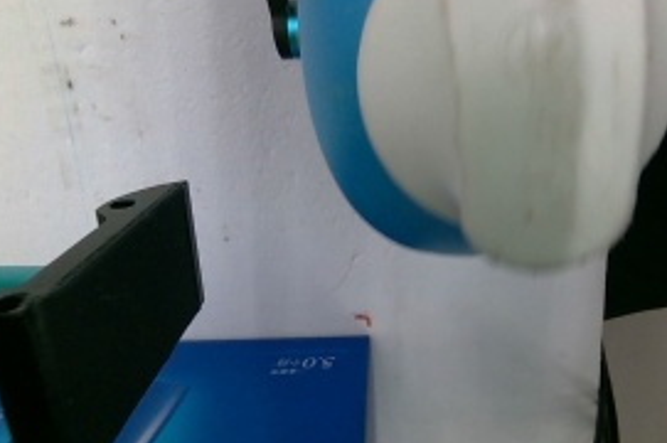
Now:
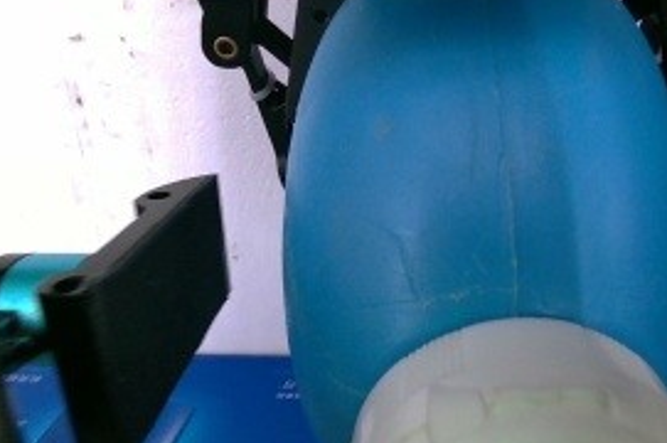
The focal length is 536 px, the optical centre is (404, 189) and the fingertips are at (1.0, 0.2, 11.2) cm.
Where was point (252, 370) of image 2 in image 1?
[243, 352]
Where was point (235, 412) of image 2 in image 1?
[227, 389]
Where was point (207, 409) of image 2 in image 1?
[200, 388]
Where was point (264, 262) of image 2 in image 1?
[255, 242]
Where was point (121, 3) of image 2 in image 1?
out of view
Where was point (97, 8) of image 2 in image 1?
out of view
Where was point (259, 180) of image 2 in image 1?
[250, 159]
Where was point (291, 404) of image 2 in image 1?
[287, 379]
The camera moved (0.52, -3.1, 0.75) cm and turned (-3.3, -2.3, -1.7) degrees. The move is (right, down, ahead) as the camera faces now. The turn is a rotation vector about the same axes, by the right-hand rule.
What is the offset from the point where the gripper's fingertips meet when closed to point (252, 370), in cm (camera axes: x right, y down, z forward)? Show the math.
Match in image 1: (243, 352)
Lens distortion: small
Corrected for the turn = (243, 352) rotated by (3.3, 2.3, 1.7) degrees = (264, 313)
Disparity in y = 313 - 370 = -57 px
Pixels from centre = 313 - 189 = 124 px
Depth = (focal length × move down - pixels from centre × move ahead) / disparity = (536 × (-3.1) - 124 × 0.75) / (-57) = (-1661.6 - 93) / (-57) = -1754.6 / (-57) = 30.8 cm
Right of the camera = (x - centre x) × depth / focal length = (252 - 404) × 30.8 / 536 = -8.7 cm
Down from the camera = (y - centre y) × depth / focal length = (370 - 189) × 30.8 / 536 = 10.4 cm
Offset = (right, down, depth) - fingertips = (-8.7, 10.4, 30.8) - (1.0, 0.2, 11.2) = (-9.7, 10.2, 19.6) cm
Between the fingers? no
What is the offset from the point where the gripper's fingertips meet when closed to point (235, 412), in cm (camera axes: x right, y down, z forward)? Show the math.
Match in image 1: (227, 389)
Lens distortion: small
Corrected for the turn = (227, 389) rotated by (3.3, 2.3, 1.7) degrees = (248, 348)
Disparity in y = 348 - 412 = -64 px
Pixels from centre = 348 - 189 = 159 px
Depth = (focal length × move down - pixels from centre × move ahead) / disparity = (536 × (-3.1) - 159 × 0.75) / (-64) = (-1661.6 - 119.25) / (-64) = -1780.85 / (-64) = 27.8 cm
Right of the camera = (x - centre x) × depth / focal length = (235 - 404) × 27.8 / 536 = -8.8 cm
Down from the camera = (y - centre y) × depth / focal length = (412 - 189) × 27.8 / 536 = 11.6 cm
Offset = (right, down, depth) - fingertips = (-8.8, 11.6, 27.8) - (1.0, 0.2, 11.2) = (-9.8, 11.4, 16.6) cm
Between the fingers? no
